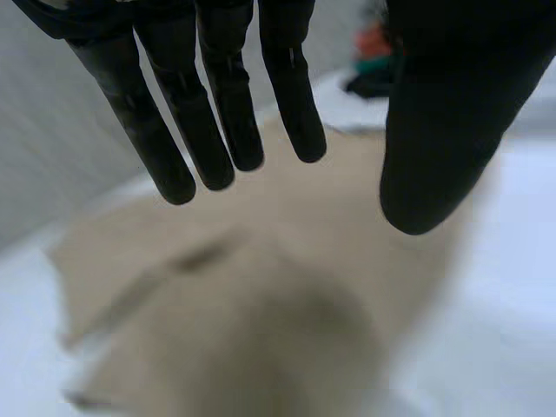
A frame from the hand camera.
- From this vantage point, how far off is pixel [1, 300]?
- Around 43.7 centimeters.
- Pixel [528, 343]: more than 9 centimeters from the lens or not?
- Yes.
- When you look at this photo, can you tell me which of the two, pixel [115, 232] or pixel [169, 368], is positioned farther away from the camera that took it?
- Pixel [115, 232].
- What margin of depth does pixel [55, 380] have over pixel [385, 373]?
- Around 6.2 centimeters.
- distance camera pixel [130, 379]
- Around 25.4 centimeters.
